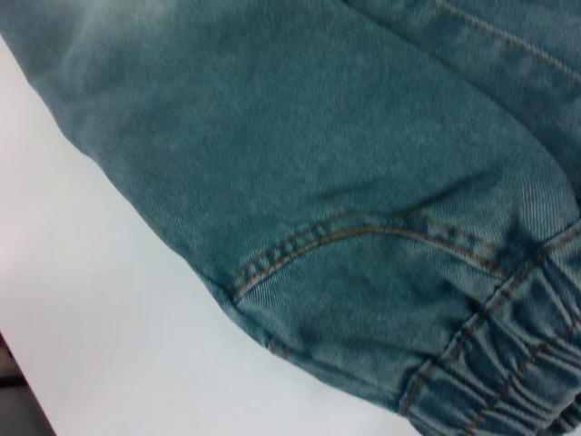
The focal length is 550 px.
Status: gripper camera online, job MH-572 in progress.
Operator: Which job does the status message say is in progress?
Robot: Job MH-572
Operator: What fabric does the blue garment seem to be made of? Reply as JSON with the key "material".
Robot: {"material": "denim"}
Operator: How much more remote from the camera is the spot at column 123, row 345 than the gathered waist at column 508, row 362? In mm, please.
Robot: 66 millimetres
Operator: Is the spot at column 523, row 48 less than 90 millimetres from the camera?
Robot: no
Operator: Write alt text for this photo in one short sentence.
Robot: A blue garment with a gathered elastic edge lies on a white surface.
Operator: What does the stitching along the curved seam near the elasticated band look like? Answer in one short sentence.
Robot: It is a curved line of orange-brown stitching.
